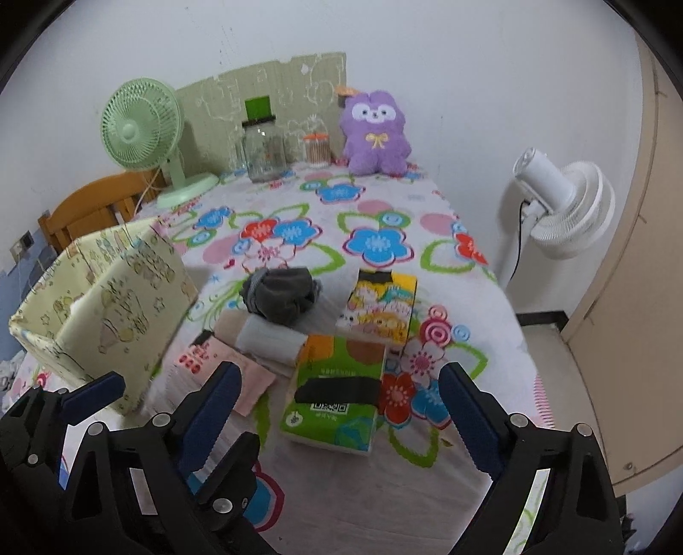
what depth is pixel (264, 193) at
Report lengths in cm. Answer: Somewhere near 45.5 cm.
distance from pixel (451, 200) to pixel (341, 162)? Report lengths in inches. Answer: That's roughly 12.8 in.
